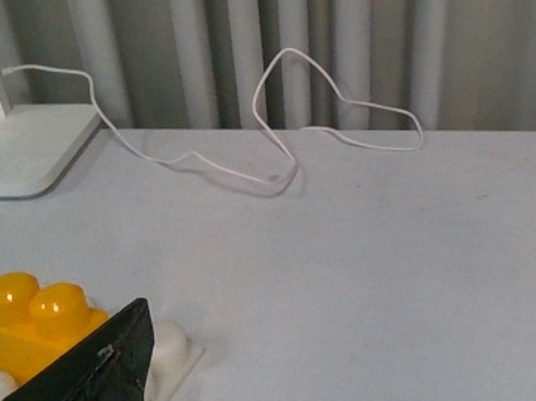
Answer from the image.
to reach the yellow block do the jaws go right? Nope.
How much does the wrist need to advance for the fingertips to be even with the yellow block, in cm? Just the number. 14.1
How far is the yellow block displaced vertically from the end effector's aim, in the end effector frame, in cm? down 13.7
